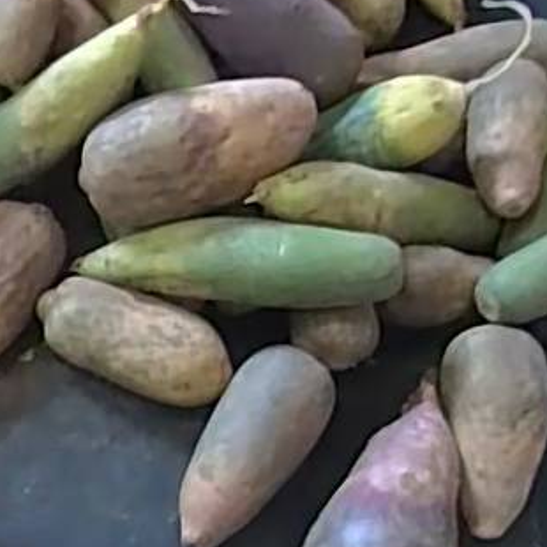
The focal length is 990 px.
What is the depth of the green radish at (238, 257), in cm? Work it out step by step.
Endpoints: (89, 253), (397, 293)
Real span ≈ 21.4 cm
Span in pixels = √((397 − 89)² + (293 − 253)²) = 311 px
Depth = focal length × real span / span in pixels = 990 × 21.4 / 311 = 68.1 cm
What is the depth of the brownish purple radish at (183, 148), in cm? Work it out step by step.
Endpoints: (78, 180), (317, 119)
Real span ≈ 16.7 cm
Span in pixels = √((317 − 78)² + (180 − 119)²) = 247 px
Depth = focal length × real span / span in pixels = 990 × 16.7 / 247 = 66.9 cm
